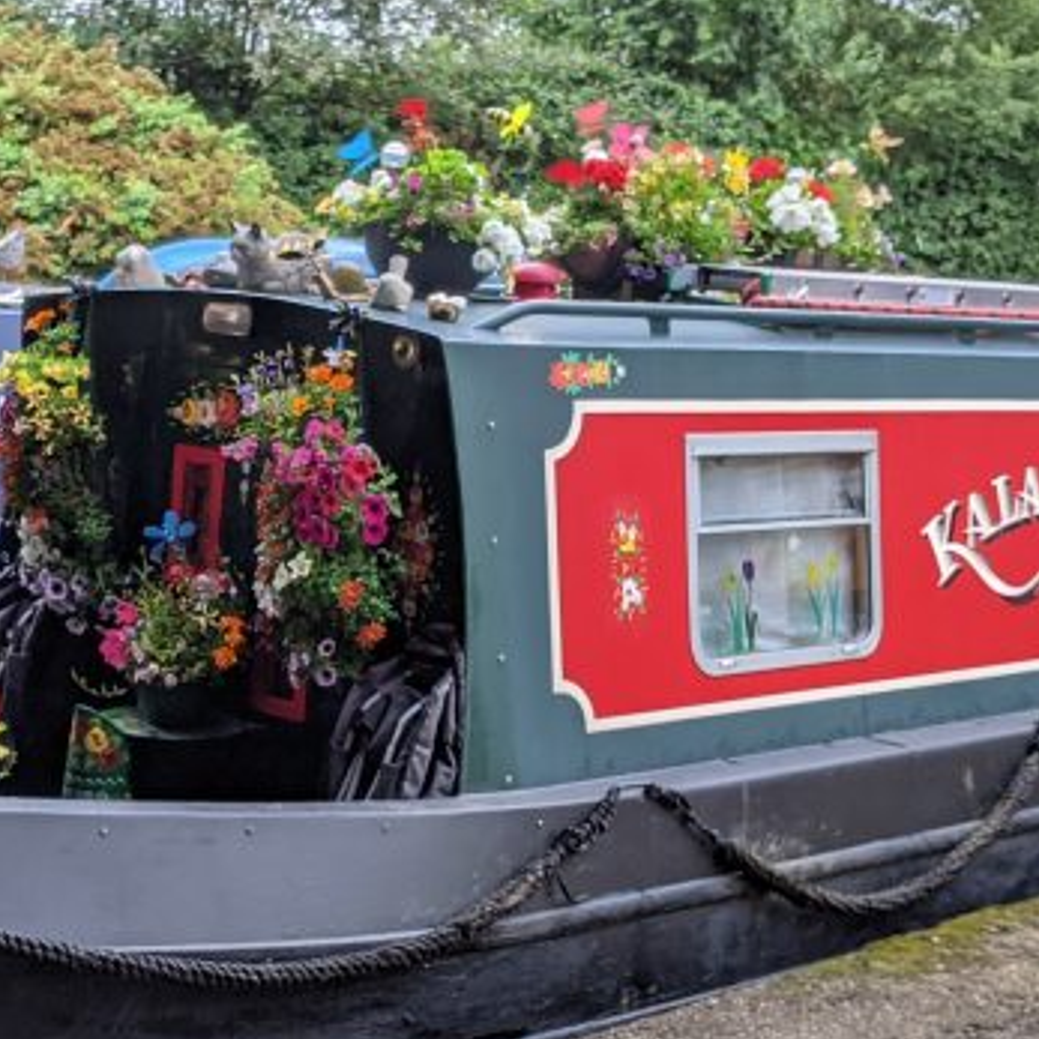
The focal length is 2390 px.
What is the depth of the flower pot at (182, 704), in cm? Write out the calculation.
Edge pixels: (134, 703), (231, 703)
True span ≈ 24.0 cm
Apparent span = 231 − 134 = 97 px
Distance = focal length × true span / apparent span = 2390 × 24.0 / 97 = 591.3 cm
